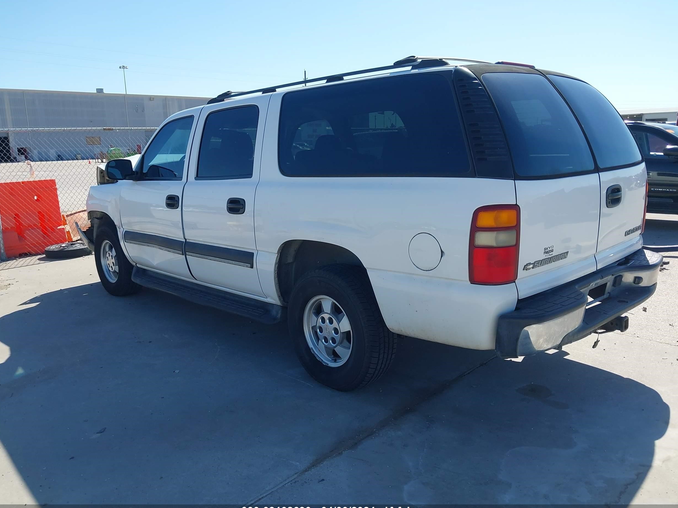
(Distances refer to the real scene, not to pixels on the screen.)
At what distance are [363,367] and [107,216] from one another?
415 cm

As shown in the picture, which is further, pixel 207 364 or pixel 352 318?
pixel 207 364

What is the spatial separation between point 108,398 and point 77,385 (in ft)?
1.36

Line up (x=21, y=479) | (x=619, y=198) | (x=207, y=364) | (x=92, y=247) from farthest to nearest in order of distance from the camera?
(x=92, y=247)
(x=207, y=364)
(x=619, y=198)
(x=21, y=479)

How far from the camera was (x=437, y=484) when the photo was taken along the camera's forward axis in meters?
2.87

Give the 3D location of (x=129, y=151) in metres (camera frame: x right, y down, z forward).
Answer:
(-8.64, -4.23, 23.03)

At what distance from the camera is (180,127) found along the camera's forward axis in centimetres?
535

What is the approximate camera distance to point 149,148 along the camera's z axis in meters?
5.68

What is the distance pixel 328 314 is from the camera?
3.94 m

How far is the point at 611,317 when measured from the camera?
3.52 meters

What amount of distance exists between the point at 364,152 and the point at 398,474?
6.33ft

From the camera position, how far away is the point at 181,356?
4.73 meters

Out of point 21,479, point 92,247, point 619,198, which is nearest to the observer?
point 21,479

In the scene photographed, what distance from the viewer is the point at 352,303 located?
3.63m

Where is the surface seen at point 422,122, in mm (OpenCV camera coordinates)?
(491, -772, 3295)

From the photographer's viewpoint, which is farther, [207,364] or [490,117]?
[207,364]

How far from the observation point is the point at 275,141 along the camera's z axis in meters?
4.21

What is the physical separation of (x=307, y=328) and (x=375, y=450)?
45.4 inches

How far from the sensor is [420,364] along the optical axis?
14.4ft

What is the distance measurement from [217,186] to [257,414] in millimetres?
1911

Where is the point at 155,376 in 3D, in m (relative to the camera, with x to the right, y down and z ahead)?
(-1.42, 0.95, 4.33)

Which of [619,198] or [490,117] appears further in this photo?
[619,198]

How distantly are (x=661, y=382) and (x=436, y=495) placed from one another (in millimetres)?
2143
